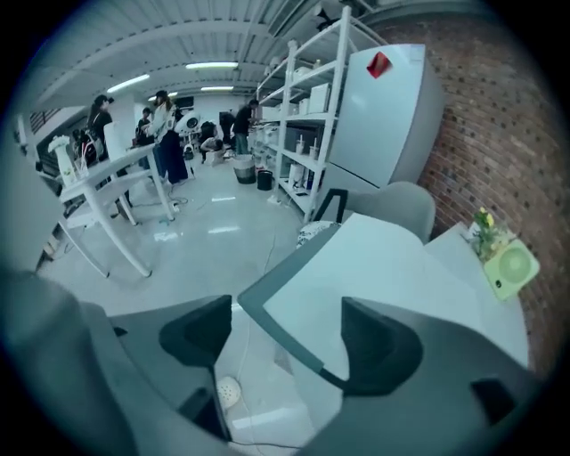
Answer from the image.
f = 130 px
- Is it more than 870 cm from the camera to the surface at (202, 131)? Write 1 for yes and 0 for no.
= 0
